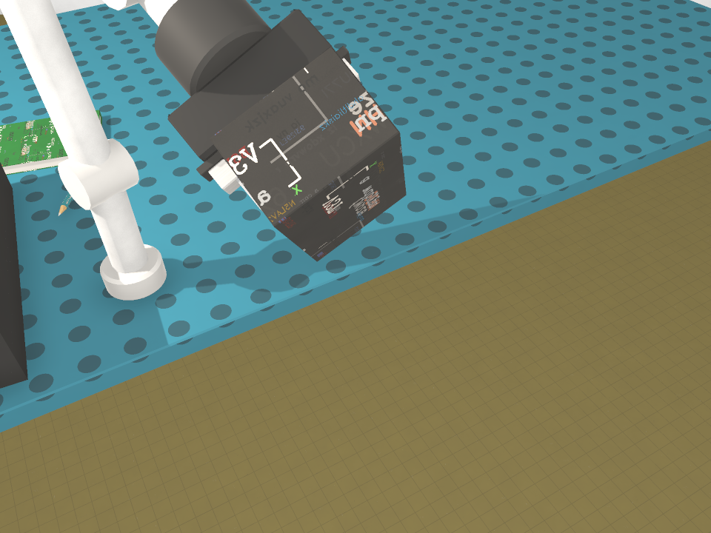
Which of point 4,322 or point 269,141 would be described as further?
point 4,322

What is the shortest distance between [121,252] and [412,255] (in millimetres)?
371

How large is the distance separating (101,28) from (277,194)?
128.7cm

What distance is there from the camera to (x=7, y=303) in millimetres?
752

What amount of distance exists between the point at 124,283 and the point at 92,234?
0.164m

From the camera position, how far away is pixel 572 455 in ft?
4.880

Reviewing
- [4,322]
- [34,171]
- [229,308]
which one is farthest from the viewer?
[34,171]

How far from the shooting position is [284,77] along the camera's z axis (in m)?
0.441

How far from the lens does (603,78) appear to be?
3.964 ft

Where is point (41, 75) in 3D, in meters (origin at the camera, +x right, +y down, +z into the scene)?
(-0.307, -0.186, 0.643)

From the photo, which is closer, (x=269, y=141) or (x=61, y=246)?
(x=269, y=141)

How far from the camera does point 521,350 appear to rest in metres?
1.715

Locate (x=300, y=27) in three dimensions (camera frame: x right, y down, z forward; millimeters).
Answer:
(-37, -162, 444)

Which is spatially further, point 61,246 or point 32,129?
point 32,129

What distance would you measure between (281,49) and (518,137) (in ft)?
2.311

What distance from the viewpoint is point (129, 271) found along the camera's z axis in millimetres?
805

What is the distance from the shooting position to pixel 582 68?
123.8cm

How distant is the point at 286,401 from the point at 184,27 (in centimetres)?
128.7

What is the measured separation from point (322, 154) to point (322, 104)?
0.096 feet

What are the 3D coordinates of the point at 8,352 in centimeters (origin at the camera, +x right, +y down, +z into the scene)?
(-36.9, 9.1, 70.0)

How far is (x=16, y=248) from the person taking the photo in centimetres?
89.7

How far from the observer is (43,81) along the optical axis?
0.647 m

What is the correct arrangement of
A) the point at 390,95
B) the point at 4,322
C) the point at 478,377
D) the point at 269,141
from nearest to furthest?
the point at 269,141, the point at 4,322, the point at 390,95, the point at 478,377
